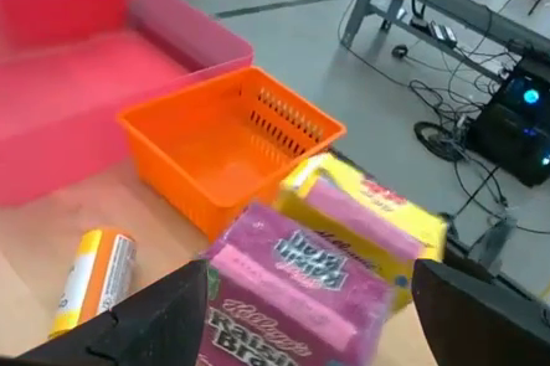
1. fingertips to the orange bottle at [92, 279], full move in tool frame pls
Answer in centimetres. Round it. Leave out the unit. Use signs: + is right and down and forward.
[-11, 6, 9]
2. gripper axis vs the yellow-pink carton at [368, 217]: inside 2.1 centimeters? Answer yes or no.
No
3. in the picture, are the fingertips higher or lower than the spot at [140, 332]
Higher
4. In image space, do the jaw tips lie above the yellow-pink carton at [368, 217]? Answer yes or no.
No
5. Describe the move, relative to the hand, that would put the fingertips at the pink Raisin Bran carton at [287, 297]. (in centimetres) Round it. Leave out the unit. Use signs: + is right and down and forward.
[0, 2, 3]
